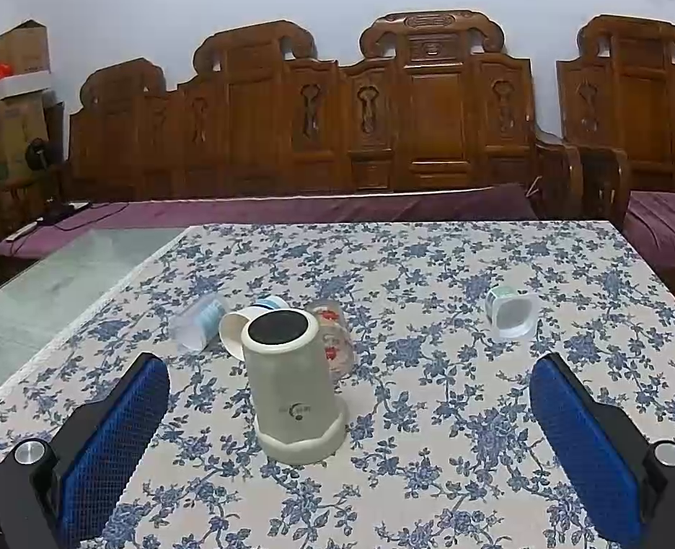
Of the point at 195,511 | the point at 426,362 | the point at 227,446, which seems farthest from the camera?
the point at 426,362

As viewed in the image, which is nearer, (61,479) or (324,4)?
(61,479)

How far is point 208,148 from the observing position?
1718 mm

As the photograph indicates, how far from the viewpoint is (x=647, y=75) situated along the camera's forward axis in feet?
3.949

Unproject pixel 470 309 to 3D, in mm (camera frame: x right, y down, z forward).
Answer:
(190, 51, 616)

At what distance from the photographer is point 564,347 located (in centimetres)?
50.7

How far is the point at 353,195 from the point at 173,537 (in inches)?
52.97

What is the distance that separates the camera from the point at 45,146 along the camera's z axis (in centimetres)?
168.9

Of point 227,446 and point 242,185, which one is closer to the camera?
point 227,446

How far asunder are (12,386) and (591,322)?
0.832 metres

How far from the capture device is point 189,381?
1.741ft

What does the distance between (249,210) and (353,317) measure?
986mm

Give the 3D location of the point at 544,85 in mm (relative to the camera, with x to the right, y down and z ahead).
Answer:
(753, -675, 1384)

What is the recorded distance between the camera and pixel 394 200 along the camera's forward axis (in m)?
1.449

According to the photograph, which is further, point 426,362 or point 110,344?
point 110,344

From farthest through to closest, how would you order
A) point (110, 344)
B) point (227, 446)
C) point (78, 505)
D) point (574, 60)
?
point (574, 60)
point (110, 344)
point (227, 446)
point (78, 505)

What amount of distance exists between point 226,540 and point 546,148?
3.834 ft

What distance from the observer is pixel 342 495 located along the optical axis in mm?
364

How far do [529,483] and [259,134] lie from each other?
157.2cm

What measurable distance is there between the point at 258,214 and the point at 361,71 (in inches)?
25.34

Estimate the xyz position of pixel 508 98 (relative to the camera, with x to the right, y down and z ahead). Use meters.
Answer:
(0.599, -0.608, 1.387)

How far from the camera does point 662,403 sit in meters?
0.379

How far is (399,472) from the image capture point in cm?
38.0
